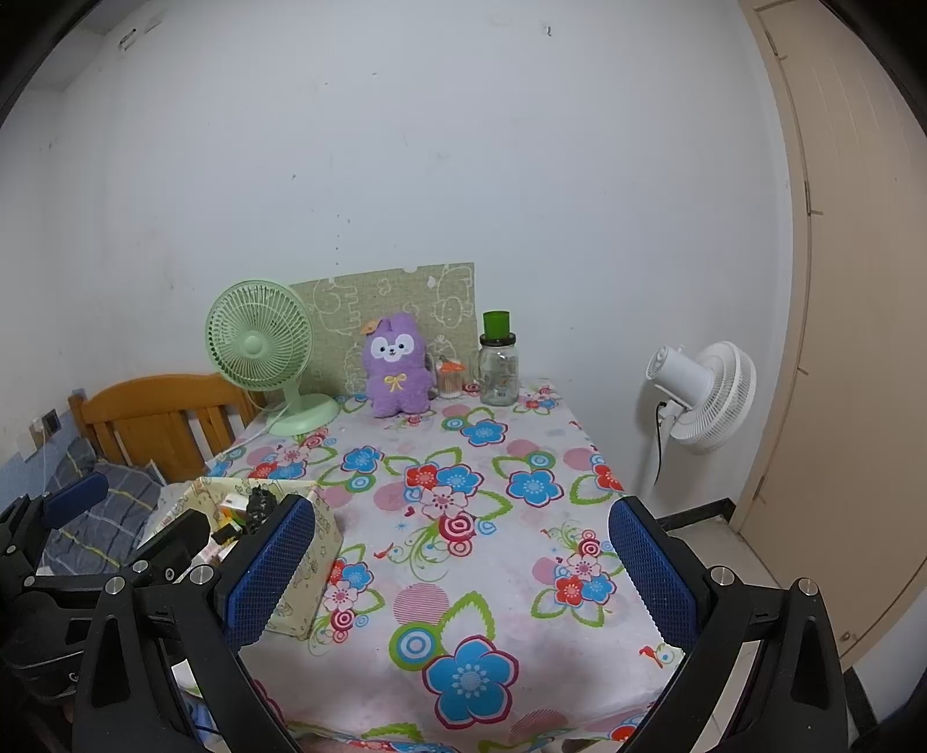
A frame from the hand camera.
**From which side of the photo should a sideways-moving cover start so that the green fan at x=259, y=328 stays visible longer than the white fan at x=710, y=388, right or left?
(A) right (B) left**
A

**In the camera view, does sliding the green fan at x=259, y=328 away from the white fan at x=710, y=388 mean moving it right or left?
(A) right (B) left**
B

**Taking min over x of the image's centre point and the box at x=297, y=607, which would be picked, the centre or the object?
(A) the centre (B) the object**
B

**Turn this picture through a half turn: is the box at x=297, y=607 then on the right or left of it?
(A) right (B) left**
A

